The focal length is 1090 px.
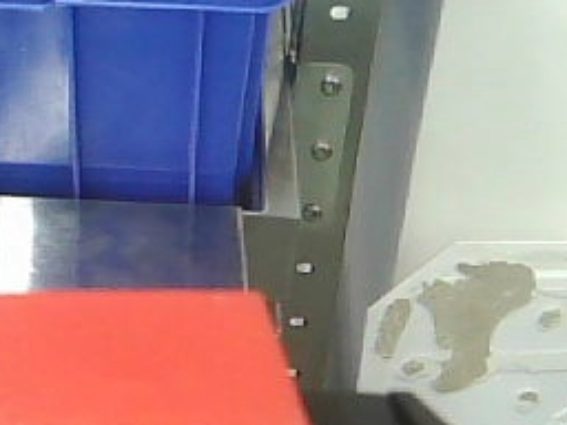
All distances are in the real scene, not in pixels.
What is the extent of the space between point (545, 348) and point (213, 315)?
0.853 metres

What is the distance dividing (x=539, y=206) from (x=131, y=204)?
0.388 m

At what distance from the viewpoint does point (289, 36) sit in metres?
0.742

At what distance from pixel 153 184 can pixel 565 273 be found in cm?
41.3

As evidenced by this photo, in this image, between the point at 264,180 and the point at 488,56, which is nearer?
the point at 264,180

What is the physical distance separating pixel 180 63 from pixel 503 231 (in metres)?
0.403

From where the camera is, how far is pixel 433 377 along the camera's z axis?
0.929 m

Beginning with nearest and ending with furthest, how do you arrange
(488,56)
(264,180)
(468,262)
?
(264,180) < (488,56) < (468,262)

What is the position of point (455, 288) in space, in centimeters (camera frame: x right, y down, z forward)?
(13.0, 5.9, 89.0)

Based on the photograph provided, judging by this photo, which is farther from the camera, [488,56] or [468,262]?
[468,262]

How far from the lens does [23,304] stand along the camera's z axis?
0.362 ft

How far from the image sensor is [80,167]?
1.950 ft

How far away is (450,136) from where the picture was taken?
32.95 inches

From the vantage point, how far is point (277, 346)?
107 millimetres

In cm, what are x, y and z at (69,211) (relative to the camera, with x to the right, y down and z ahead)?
(-11.4, 0.0, 58.4)

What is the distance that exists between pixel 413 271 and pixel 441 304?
1.31 inches

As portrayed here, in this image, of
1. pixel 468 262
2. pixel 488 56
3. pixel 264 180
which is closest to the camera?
pixel 264 180

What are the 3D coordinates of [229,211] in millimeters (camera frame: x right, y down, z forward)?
(-29, 0, 599)

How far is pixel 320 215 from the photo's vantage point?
77.6 centimetres

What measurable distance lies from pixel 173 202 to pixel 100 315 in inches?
19.98

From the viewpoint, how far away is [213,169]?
603 mm

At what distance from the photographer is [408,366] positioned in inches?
36.20
